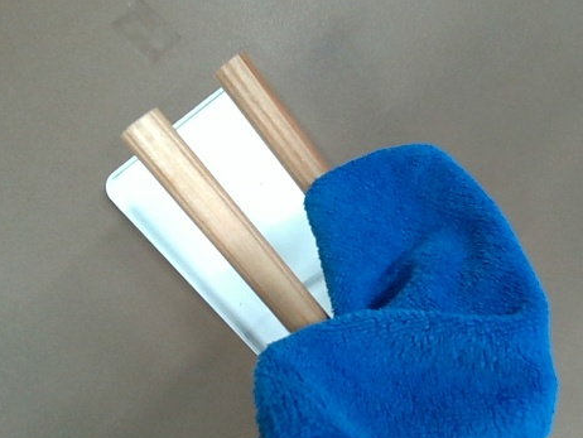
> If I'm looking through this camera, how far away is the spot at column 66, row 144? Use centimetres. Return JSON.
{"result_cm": 27.5}
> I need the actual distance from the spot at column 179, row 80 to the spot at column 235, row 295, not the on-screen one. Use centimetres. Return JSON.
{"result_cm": 12.9}
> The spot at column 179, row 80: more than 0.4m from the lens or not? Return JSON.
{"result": false}
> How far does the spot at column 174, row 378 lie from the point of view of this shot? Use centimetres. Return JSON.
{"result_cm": 29.5}
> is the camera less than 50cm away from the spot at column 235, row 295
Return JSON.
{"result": true}
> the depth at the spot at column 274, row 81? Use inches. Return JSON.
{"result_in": 11.8}
